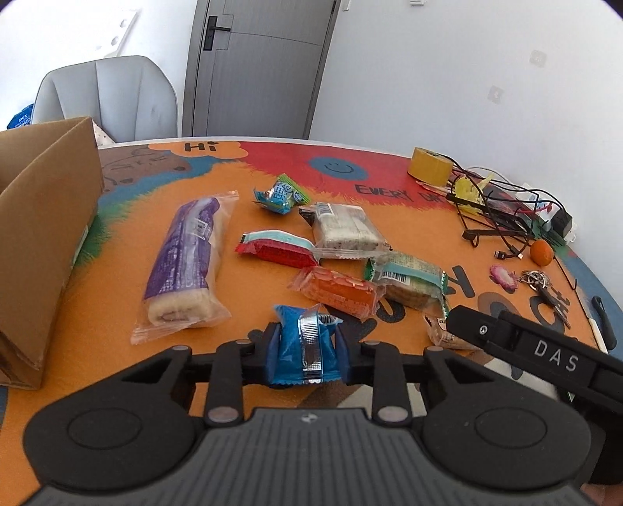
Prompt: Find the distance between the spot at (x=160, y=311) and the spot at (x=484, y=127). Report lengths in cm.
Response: 95.4 centimeters

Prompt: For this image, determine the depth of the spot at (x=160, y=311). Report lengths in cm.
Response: 15.3 centimeters

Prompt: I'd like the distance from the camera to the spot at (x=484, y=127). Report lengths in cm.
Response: 70.9 centimeters

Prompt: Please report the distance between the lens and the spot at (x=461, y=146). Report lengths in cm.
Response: 81.4 centimeters

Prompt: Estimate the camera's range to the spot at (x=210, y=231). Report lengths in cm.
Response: 20.5 centimeters

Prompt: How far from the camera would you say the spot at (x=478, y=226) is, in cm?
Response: 38.9 centimeters

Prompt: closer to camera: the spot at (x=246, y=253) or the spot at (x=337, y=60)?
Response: the spot at (x=246, y=253)

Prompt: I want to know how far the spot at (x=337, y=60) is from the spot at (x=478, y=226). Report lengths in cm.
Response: 159.5 centimeters

